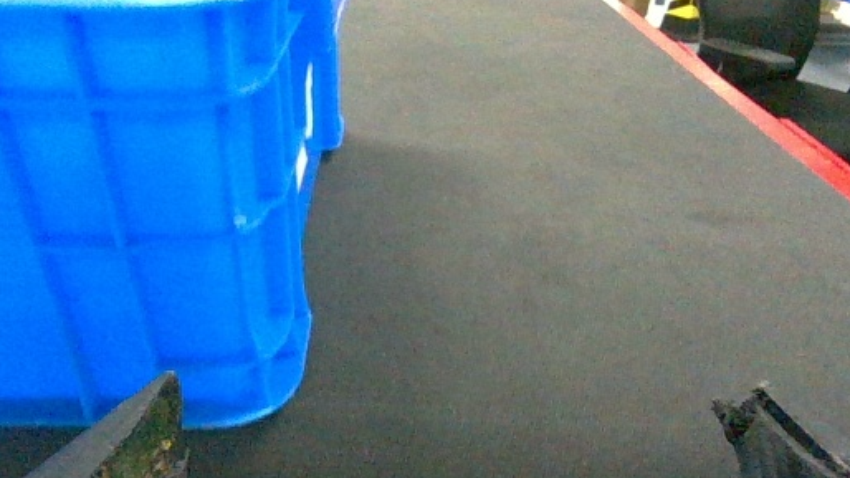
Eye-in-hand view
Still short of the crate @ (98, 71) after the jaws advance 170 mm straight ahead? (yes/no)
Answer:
no
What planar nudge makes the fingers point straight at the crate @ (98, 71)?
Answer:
93 mm to the left, 20 mm up
